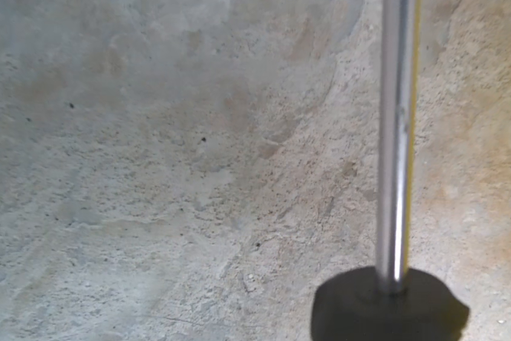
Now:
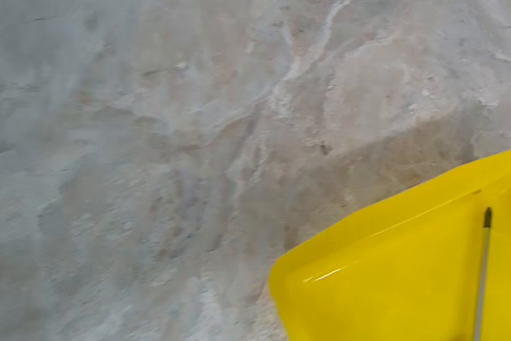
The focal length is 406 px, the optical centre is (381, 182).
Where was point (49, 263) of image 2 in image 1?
out of view
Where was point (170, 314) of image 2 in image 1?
[311, 8]
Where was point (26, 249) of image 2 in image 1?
out of view
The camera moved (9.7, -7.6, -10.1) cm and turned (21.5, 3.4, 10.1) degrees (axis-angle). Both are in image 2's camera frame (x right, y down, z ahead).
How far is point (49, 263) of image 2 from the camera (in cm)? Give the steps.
In image 1: out of view, so can't triangulate
Depth ≈ 27.2 cm
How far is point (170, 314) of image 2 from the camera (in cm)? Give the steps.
In image 1: (311, 8)
Lens distortion: small, but non-square pixels can throw off triangulation
Depth ≈ 26.9 cm
